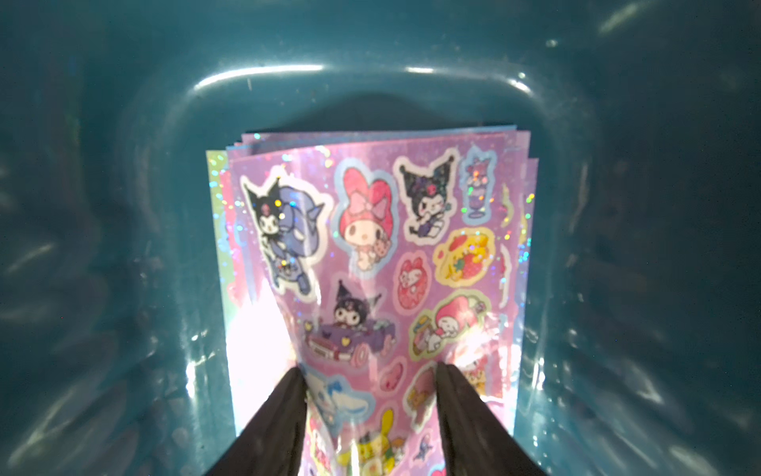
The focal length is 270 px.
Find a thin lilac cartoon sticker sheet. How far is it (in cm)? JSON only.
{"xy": [379, 230], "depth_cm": 7.2}
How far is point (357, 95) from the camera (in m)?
0.079
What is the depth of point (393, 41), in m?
0.075
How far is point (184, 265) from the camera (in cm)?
8.8
